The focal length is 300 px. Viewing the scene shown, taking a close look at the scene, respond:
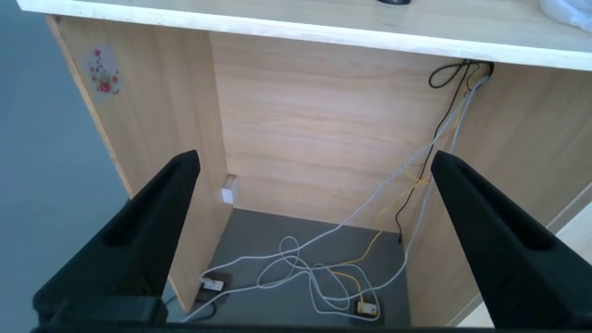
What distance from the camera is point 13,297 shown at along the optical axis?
41.25 inches

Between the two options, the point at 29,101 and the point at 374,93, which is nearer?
the point at 374,93

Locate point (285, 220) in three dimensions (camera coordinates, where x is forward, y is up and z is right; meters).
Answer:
(1.297, -0.207, -0.050)

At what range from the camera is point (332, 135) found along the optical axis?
3.320 ft

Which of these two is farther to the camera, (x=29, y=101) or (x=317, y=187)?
(x=29, y=101)

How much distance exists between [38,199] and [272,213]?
102.3 cm

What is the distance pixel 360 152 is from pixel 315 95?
0.26m

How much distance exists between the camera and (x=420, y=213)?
3.598 feet

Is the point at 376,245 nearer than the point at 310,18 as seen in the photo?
No

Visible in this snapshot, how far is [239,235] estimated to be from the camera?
1.25 m

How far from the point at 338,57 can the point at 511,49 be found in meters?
0.59

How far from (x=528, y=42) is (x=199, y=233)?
965 mm

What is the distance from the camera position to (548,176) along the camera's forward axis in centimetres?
55.3

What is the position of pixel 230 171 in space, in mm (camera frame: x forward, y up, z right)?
(1193, 4, -263)

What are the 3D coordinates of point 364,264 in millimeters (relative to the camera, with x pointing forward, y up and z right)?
(1176, -358, 265)

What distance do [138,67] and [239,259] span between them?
2.860 ft

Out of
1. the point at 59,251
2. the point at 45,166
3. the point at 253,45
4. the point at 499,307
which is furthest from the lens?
the point at 45,166

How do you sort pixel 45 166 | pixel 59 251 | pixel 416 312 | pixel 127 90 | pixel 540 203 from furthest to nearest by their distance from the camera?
pixel 45 166, pixel 59 251, pixel 416 312, pixel 540 203, pixel 127 90

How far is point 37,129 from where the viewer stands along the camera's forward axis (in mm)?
1485

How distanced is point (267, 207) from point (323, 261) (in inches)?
12.86

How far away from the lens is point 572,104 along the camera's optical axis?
521 mm

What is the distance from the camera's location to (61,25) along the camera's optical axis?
0.31 metres

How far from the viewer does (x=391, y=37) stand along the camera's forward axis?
277mm
